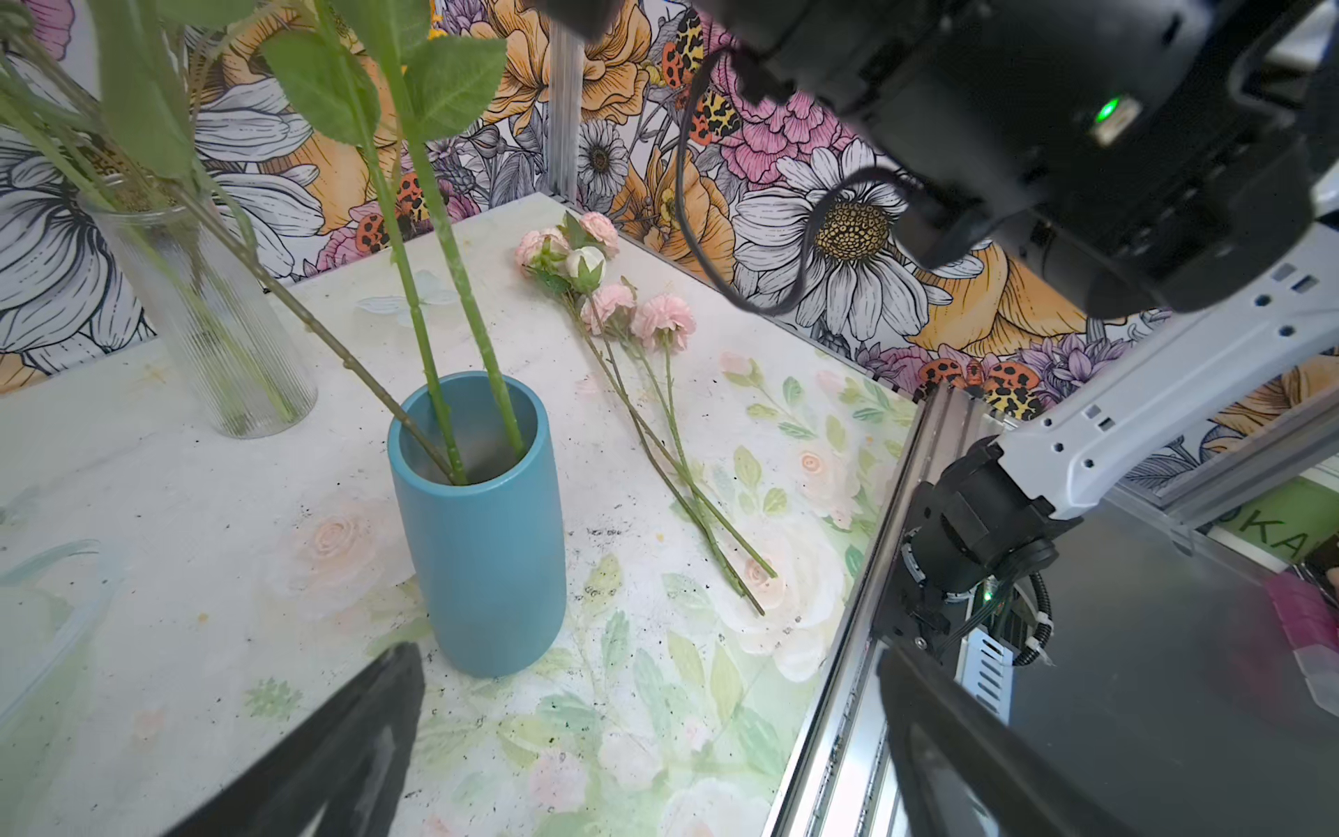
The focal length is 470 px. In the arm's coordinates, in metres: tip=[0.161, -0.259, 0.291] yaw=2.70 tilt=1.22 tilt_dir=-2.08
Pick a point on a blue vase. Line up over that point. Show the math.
Blue vase: pixel (485, 530)
Going straight down, the gripper lands at: (578, 808)
Gap right in the image ≈ -0.061 m
Gap up in the image ≈ 0.081 m
Image right, in the arm's axes = (cos(yaw), sin(yaw)) = (cos(2.70), sin(2.70)) = (-0.904, 0.427)
Image up, in the arm's axes = (-sin(yaw), cos(yaw)) = (-0.427, -0.904)
Move = gap right · image right + gap up · image up = -0.061 · (-0.904, 0.427) + 0.081 · (-0.427, -0.904) = (0.021, -0.099) m
Target = tip + move = (0.161, -0.259) + (0.021, -0.099) = (0.182, -0.358) m
Length of the move = √(0.021² + (-0.099)²) = 0.101 m
Lined up before moving (within 0.02 m)? 0.101 ≥ 0.02, so no
